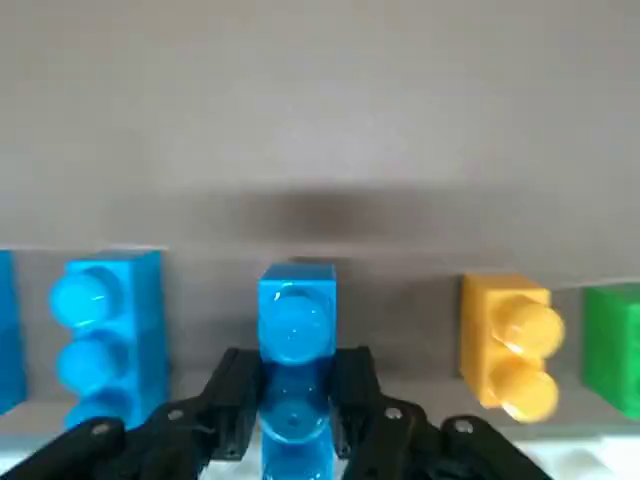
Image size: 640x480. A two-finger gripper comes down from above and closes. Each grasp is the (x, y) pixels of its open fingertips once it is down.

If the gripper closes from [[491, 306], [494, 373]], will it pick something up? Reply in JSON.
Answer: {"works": false, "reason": "too_narrow"}

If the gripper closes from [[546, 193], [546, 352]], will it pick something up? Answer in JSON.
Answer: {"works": false, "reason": "slips"}

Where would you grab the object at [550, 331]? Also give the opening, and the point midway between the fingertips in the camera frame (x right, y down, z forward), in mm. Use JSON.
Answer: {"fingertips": [[432, 321], [568, 354]], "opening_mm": 77, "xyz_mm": [95, 50, 205]}

